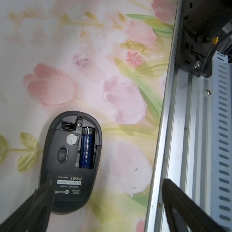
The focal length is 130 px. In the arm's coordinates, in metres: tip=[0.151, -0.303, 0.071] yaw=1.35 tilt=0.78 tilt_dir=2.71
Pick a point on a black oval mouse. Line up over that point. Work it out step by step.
Black oval mouse: at (69, 160)
Going straight down, the gripper lands at: (97, 174)
Offset right in the picture ≈ -0.031 m
Offset up in the picture ≈ 0.016 m
Picture right, in the arm's axes = (cos(yaw), sin(yaw)) = (cos(1.35), sin(1.35)) = (0.219, 0.976)
Picture up, in the arm's axes = (-sin(yaw), cos(yaw)) = (-0.976, 0.219)
Move = offset right × picture right + offset up × picture up = -0.031 × (0.219, 0.976) + 0.016 × (-0.976, 0.219) = (-0.022, -0.027) m
Goal = tip + move = (0.151, -0.303) + (-0.022, -0.027) = (0.129, -0.330) m
Length of the move = √((-0.022)² + (-0.027)²) = 0.035 m
Lined up before moving (within 0.02 m)? 0.035 ≥ 0.02, so no
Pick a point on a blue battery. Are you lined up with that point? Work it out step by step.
Blue battery: at (86, 148)
Going straight down, the gripper lands at: (97, 174)
Offset right in the picture ≈ -0.015 m
Offset up in the picture ≈ 0.026 m
Picture right, in the arm's axes = (cos(yaw), sin(yaw)) = (cos(1.35), sin(1.35)) = (0.219, 0.976)
Picture up, in the arm's axes = (-sin(yaw), cos(yaw)) = (-0.976, 0.219)
Move = offset right × picture right + offset up × picture up = -0.015 × (0.219, 0.976) + 0.026 × (-0.976, 0.219) = (-0.029, -0.009) m
Goal = tip + move = (0.151, -0.303) + (-0.029, -0.009) = (0.122, -0.312) m
Length of the move = √((-0.029)² + (-0.009)²) = 0.030 m
Lined up (within 0.02 m)? 0.030 ≥ 0.02, so no
